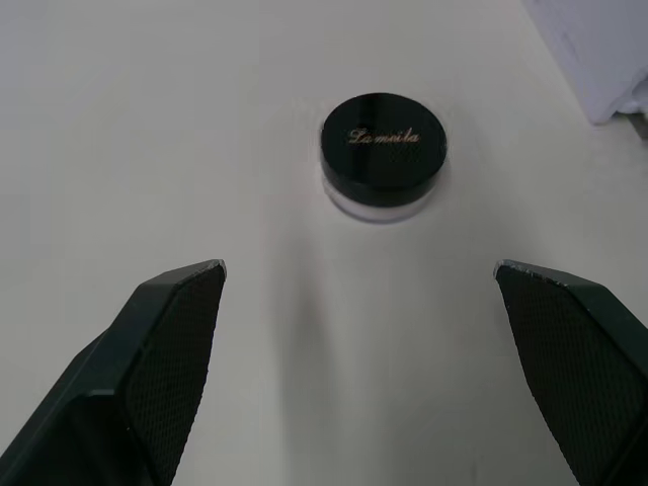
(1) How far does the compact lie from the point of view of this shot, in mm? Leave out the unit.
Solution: 164
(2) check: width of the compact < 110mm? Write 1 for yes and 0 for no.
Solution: 1
